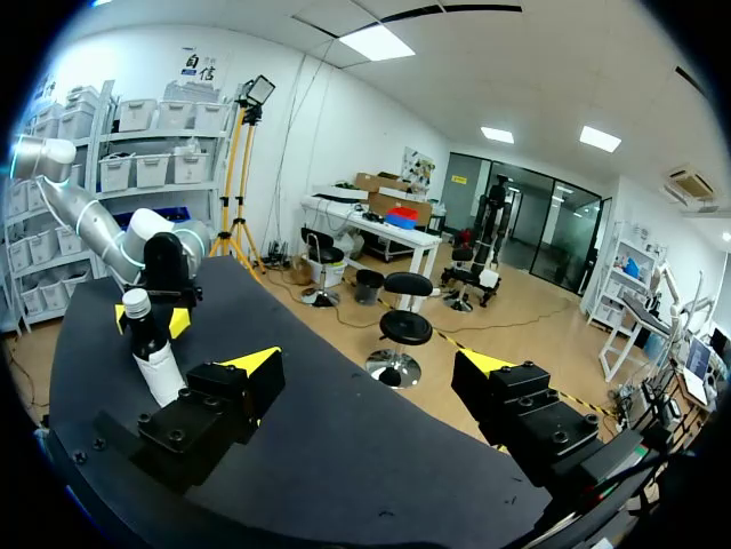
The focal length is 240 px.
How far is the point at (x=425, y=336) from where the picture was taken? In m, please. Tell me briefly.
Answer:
Roughly 1.26 m from the viewpoint.
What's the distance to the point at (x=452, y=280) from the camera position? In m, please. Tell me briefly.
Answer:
Roughly 2.92 m.
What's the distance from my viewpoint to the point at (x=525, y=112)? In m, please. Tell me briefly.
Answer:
Looks like 1.98 m.
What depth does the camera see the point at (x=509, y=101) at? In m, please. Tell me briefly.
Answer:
About 1.89 m.
